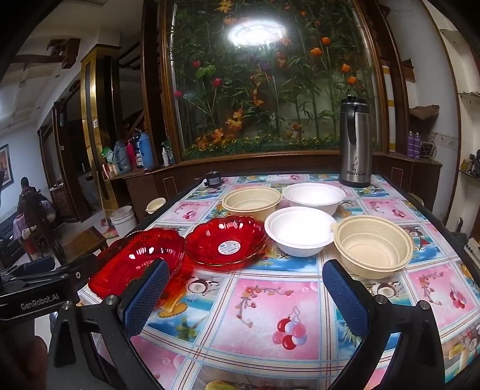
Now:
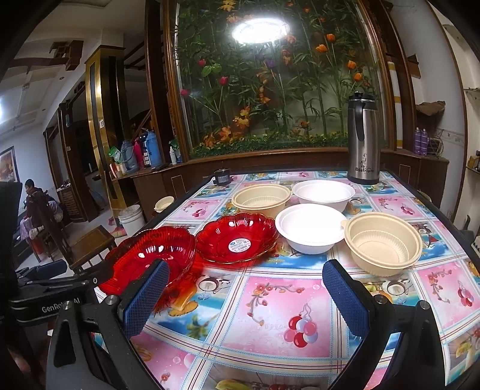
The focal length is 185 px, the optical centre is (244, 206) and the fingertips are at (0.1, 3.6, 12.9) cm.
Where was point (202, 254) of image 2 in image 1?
[192, 256]
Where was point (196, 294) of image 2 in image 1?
[185, 295]
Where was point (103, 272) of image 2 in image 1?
[89, 268]
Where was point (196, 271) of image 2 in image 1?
[186, 273]
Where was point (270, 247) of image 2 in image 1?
[259, 249]
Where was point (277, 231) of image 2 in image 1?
[267, 234]
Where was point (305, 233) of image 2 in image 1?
[294, 236]
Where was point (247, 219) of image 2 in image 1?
[237, 221]
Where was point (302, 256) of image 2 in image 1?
[291, 258]
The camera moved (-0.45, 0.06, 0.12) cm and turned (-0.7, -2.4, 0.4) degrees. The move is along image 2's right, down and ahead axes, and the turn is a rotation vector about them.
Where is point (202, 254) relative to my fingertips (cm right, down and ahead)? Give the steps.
Same point in image 1: (192, 256)
Lens distortion: small
Without the rotation = (192, 256) rotated by (0.7, 2.4, -0.4) degrees = (201, 253)
Shift in x = 201 − 202 = -1 px, too small to triangulate
Estimated depth ≈ 30.8 cm
Right of the camera ≈ -7.3 cm
Down from the camera ≈ 8.3 cm
From the fingertips = (right, down, depth) − fingertips = (-7.3, 8.3, 30.8) − (0.1, 3.6, 12.9) = (-7.4, 4.7, 17.9) cm
Between the fingers? no
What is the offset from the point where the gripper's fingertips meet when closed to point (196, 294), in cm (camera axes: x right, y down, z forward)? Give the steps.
Same point in image 1: (185, 295)
Lens distortion: too large to triangulate
Estimated depth ≈ 25.0 cm
Right of the camera ≈ -7.3 cm
Down from the camera ≈ 13.2 cm
From the fingertips = (right, down, depth) − fingertips = (-7.3, 13.2, 25.0) − (0.1, 3.6, 12.9) = (-7.4, 9.6, 12.1) cm
Between the fingers? no
